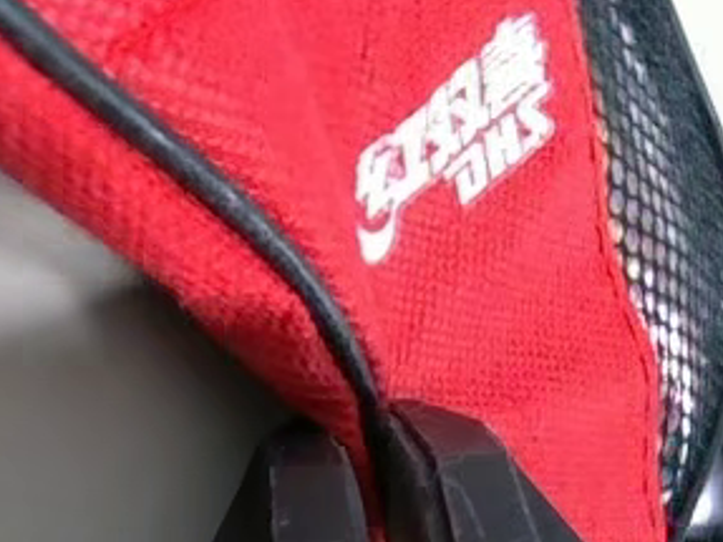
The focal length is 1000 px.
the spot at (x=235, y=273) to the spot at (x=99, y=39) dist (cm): 2.0
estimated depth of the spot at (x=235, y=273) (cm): 7.7
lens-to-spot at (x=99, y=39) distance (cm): 7.0
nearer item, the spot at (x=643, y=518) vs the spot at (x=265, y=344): spot at (x=265, y=344)
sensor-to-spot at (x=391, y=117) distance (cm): 10.5
